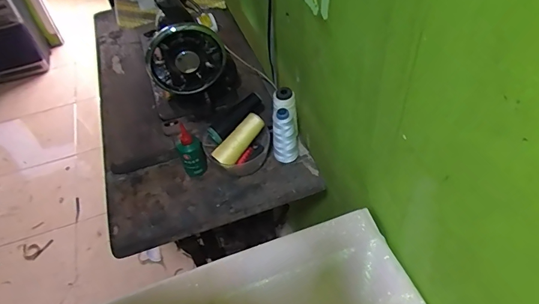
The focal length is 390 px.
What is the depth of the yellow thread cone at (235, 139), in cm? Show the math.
Edge pixels: (260, 117), (219, 162)
Actual size: about 11.2 cm
Size in pixels = sqrt((260 - 219)^2 + (162 - 117)^2) = 61 px
Depth = focal length * actual size / size in pixels = 390 * 11.2 / 61 = 71.6 cm
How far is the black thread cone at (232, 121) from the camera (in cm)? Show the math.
Edge pixels: (210, 138), (260, 98)
Actual size: about 11.9 cm
Size in pixels = sqrt((260 - 210)^2 + (138 - 98)^2) = 64 px
Depth = focal length * actual size / size in pixels = 390 * 11.9 / 64 = 72.5 cm
